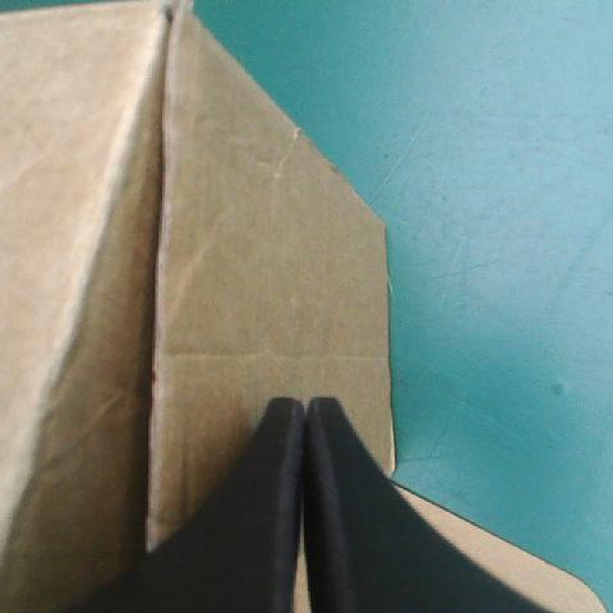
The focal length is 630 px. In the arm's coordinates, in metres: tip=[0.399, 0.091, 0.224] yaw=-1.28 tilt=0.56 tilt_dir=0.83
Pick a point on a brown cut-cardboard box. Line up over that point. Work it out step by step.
Brown cut-cardboard box: at (37, 121)
Spot straight below the gripper: (404, 392)
Gap right in the image ≈ -0.028 m
Gap up in the image ≈ 0.050 m
Image right, in the arm's axes = (cos(yaw), sin(yaw)) = (cos(-1.28), sin(-1.28)) = (0.287, -0.958)
Image up, in the arm's axes = (-sin(yaw), cos(yaw)) = (0.958, 0.287)
Move = gap right × image right + gap up × image up = -0.028 × (0.287, -0.958) + 0.050 × (0.958, 0.287) = (0.040, 0.041) m
Goal = tip + move = (0.399, 0.091) + (0.040, 0.041) = (0.439, 0.132) m
Distance to move = √(0.040² + 0.041²) = 0.057 m
Already lined up (within 0.02 m)? 0.057 ≥ 0.02, so no
